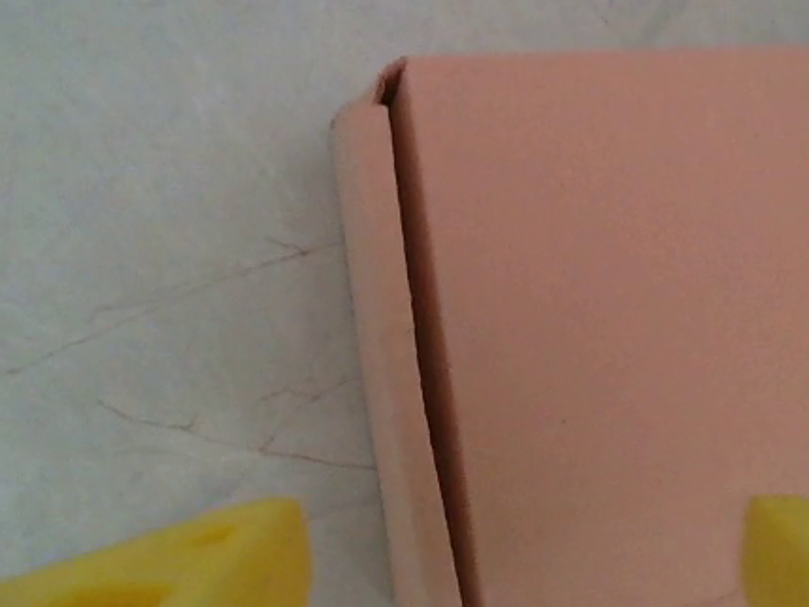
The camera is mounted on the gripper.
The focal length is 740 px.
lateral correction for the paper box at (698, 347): right
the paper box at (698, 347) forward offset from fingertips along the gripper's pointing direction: 4.9 centimeters
